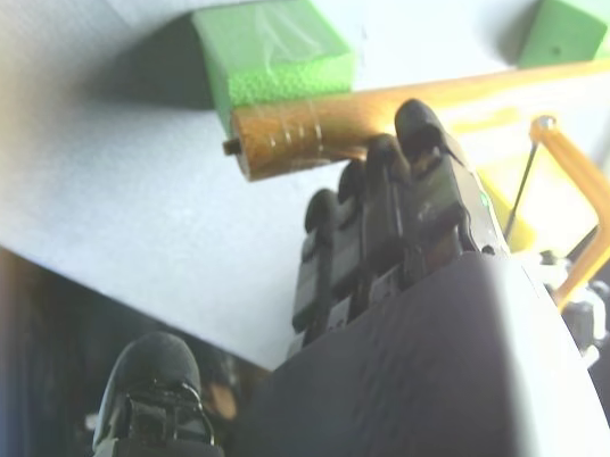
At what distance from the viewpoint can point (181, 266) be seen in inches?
13.93

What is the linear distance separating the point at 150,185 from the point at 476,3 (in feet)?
0.84

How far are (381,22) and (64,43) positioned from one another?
0.579 feet

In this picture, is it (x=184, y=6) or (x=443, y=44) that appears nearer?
(x=184, y=6)

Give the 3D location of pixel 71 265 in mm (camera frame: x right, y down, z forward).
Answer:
(-179, 29, 302)

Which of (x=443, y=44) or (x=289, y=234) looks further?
(x=289, y=234)

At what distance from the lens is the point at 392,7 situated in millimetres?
240

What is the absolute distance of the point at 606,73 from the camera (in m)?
0.23

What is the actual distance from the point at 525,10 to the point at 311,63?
212mm

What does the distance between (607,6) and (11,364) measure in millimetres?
770

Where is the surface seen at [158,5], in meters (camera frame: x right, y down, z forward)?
(-0.070, -0.108, 0.196)

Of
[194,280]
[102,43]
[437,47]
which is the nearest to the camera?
[102,43]

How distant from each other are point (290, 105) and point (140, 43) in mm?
92

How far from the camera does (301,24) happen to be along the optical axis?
0.633 feet

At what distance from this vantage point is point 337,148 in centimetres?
17.8

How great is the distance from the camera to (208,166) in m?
0.28

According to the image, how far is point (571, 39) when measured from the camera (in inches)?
10.12

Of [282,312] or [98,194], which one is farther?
[282,312]

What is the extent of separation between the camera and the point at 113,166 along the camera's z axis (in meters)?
0.25

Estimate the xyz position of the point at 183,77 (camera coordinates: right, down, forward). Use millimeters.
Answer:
(-68, -85, 228)

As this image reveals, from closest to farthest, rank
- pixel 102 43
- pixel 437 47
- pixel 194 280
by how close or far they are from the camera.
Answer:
pixel 102 43 → pixel 437 47 → pixel 194 280

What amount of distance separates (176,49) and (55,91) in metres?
0.07

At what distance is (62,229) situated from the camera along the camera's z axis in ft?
0.90
